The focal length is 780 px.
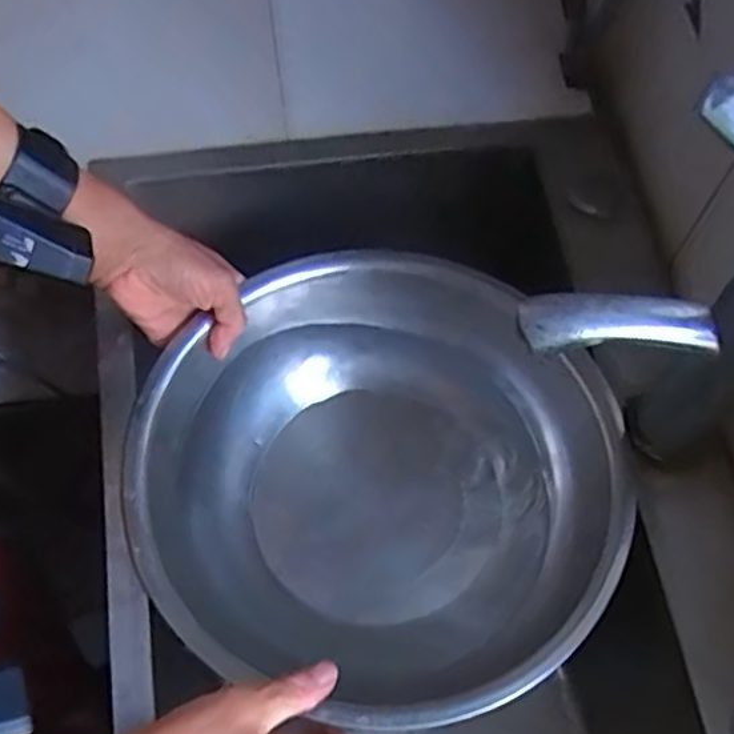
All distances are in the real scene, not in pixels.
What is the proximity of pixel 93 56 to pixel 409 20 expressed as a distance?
0.379m

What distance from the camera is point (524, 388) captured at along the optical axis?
559 millimetres

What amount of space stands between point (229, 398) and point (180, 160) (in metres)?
0.185

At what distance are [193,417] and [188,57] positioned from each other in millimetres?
456

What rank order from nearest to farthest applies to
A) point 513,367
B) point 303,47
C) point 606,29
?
point 513,367, point 606,29, point 303,47

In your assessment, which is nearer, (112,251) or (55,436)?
(112,251)

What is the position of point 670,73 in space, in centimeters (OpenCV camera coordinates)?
(20.3, -19.1, 56.1)

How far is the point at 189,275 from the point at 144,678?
24.6 centimetres

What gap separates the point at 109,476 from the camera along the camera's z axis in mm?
478

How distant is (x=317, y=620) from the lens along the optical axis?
0.497 metres

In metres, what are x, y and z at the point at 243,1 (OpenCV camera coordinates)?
(-0.114, -0.327, 0.777)

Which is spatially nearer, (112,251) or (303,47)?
(112,251)

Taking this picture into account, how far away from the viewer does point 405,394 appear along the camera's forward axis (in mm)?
580

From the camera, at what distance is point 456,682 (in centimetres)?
43.6

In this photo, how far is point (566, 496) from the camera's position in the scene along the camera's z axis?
525 mm

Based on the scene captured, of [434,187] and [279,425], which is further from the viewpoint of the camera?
[434,187]

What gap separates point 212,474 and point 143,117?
1.659 feet

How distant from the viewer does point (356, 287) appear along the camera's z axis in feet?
1.889

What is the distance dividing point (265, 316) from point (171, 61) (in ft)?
1.345

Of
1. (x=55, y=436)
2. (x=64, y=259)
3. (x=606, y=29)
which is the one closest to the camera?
(x=64, y=259)

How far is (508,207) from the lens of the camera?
24.85 inches

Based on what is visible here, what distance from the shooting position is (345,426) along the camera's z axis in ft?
1.880

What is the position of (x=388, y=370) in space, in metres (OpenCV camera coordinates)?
(0.015, 0.005, 0.583)
